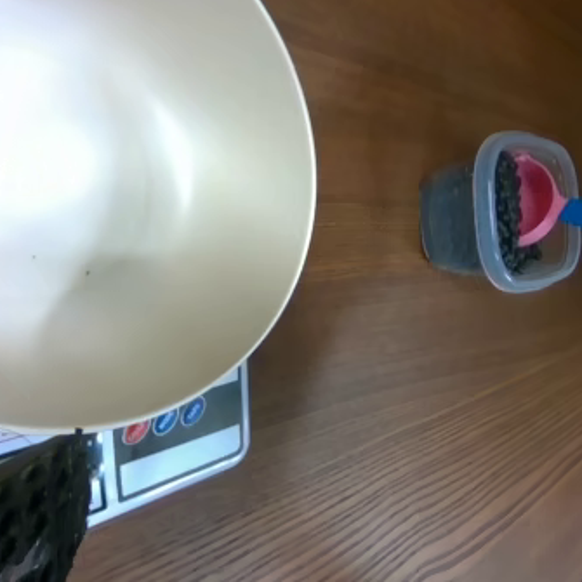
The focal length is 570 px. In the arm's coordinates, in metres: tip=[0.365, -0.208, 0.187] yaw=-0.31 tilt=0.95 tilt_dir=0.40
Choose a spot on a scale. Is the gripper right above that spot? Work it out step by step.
Scale: pixel (160, 454)
Going straight down, the gripper lands at: (105, 408)
Error right in the image: about 0.062 m
Error up in the image: about -0.035 m
Image right, in the arm's axes = (cos(yaw), sin(yaw)) = (cos(-0.31), sin(-0.31)) = (0.952, -0.305)
Image up, in the arm's axes = (-sin(yaw), cos(yaw)) = (0.305, 0.952)
Move = error right * image right + error up * image up = 0.062 * (0.952, -0.305) + (-0.035) * (0.305, 0.952) = (0.048, -0.052) m
New position = tip + move = (0.365, -0.208) + (0.048, -0.052) = (0.413, -0.260) m
Length of the move = sqrt(0.048^2 + (-0.052)^2) = 0.071 m
Lined up (within 0.02 m)? 0.071 >= 0.02, so no
